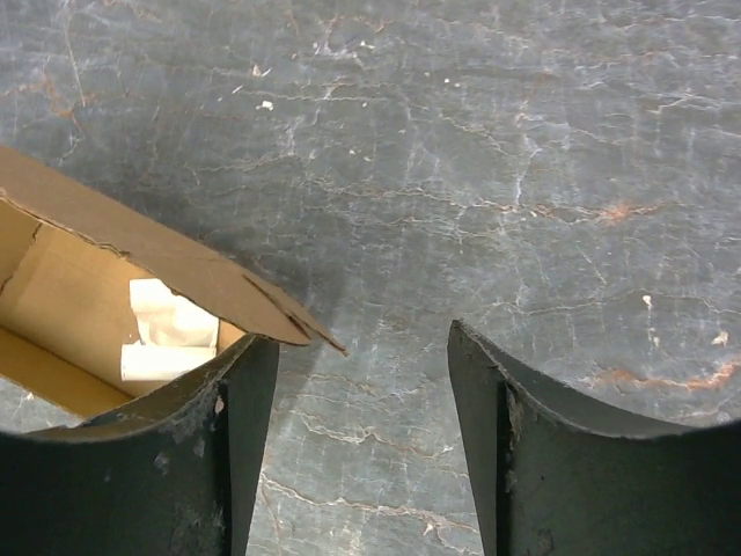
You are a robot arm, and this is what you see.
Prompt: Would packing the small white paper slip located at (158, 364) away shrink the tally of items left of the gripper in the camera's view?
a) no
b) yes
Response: b

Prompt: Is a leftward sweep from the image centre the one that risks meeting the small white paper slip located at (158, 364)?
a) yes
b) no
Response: a

